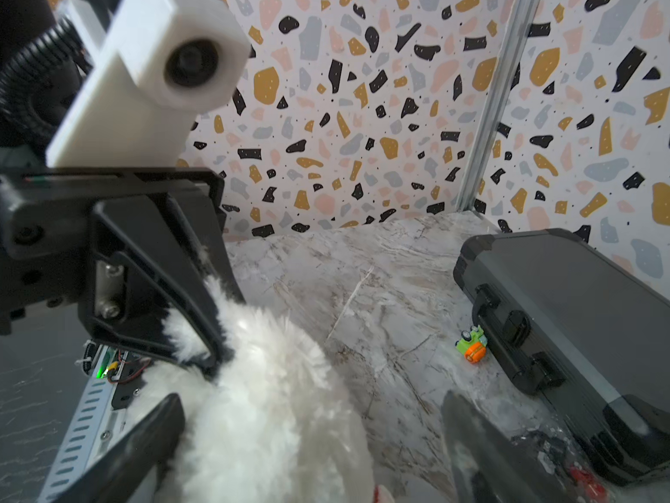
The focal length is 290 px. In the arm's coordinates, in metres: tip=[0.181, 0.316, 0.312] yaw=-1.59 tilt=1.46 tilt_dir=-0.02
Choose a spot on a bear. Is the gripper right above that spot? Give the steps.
Bear: at (264, 398)
Going straight down, the gripper lands at: (310, 407)
Offset right in the picture ≈ -0.013 m
Offset up in the picture ≈ -0.004 m
Picture right, in the arm's axes = (cos(yaw), sin(yaw)) = (cos(-1.59), sin(-1.59)) = (-0.019, -1.000)
Picture up, in the arm's axes = (-sin(yaw), cos(yaw)) = (1.000, -0.019)
Move = offset right * picture right + offset up * picture up = -0.013 * (-0.019, -1.000) + (-0.004) * (1.000, -0.019) = (-0.004, 0.013) m
Goal = tip + move = (0.181, 0.316) + (-0.004, 0.013) = (0.177, 0.329) m
Distance to move = sqrt((-0.004)^2 + 0.013^2) = 0.014 m
Lined up (within 0.02 m)? 0.014 < 0.02, so yes
